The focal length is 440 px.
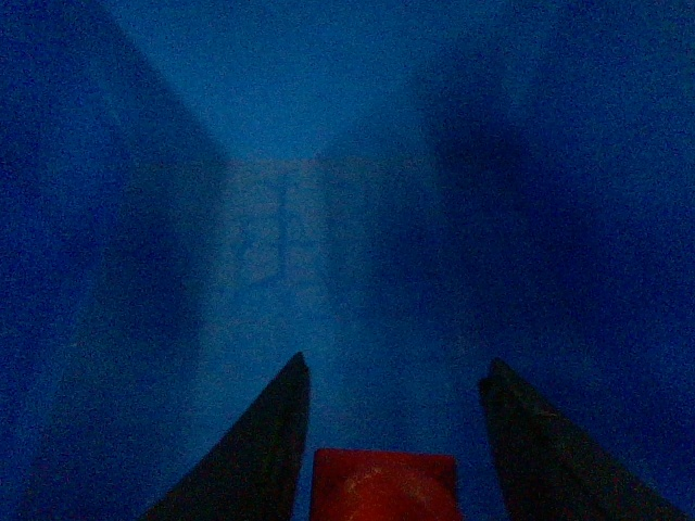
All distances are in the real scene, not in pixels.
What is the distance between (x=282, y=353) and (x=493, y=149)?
249 mm

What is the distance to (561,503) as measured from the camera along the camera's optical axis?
0.225 ft

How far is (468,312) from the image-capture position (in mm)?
281

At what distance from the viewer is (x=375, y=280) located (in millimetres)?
291

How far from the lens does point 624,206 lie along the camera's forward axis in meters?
0.239

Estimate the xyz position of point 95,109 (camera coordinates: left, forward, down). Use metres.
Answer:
(0.174, 0.286, -0.107)

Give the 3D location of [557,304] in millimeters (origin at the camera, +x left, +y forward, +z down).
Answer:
(-133, 286, 24)

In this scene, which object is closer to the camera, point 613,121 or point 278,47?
point 613,121

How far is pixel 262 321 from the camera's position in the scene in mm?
266

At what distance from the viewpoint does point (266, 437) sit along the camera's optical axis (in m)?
0.073

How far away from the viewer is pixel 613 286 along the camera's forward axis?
0.250 meters

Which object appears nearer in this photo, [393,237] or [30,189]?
[30,189]

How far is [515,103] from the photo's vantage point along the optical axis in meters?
0.347

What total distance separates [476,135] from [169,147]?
0.250 meters

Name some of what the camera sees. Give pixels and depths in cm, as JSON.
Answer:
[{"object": "red block", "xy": [382, 484], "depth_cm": 7.8}, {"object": "blue crate", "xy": [325, 162], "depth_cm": 35.9}]

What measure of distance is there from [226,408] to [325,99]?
0.757ft

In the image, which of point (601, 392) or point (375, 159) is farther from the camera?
point (375, 159)

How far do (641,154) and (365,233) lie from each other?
0.172m
